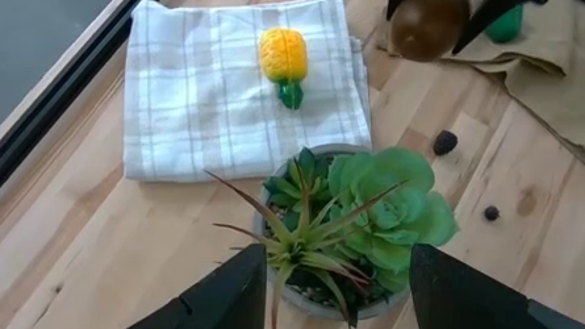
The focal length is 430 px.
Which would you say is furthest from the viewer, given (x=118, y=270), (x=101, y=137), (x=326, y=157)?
(x=101, y=137)

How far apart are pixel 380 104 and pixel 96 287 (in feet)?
1.143

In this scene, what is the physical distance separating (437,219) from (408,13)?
0.145m

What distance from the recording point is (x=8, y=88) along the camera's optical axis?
1.418 meters

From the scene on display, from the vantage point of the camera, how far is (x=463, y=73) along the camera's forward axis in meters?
0.494

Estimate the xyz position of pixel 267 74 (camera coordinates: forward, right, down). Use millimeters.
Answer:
(433, -24, -89)

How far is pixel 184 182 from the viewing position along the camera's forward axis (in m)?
0.431

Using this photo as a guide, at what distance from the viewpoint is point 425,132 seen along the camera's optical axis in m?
0.469

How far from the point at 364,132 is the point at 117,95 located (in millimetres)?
267

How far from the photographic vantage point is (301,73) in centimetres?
43.3

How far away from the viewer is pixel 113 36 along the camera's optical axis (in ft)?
1.564

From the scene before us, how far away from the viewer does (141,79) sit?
0.448 meters

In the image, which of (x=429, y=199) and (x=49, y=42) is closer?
(x=429, y=199)

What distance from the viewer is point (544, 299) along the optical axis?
0.415 m

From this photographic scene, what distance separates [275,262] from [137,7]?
1.092 feet

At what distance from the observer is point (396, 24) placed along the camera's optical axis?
1.019ft

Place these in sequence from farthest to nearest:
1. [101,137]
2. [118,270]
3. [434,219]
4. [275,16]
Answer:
[275,16] > [101,137] > [118,270] > [434,219]

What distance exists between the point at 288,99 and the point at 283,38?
0.058 metres

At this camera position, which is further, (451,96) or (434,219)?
(451,96)

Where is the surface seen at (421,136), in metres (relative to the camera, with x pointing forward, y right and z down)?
(0.468, 0.142, -0.031)

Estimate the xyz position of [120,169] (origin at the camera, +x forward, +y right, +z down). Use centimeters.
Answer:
(44.5, -17.7, 0.5)

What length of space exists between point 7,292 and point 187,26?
0.320 m

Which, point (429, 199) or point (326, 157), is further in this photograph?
point (326, 157)
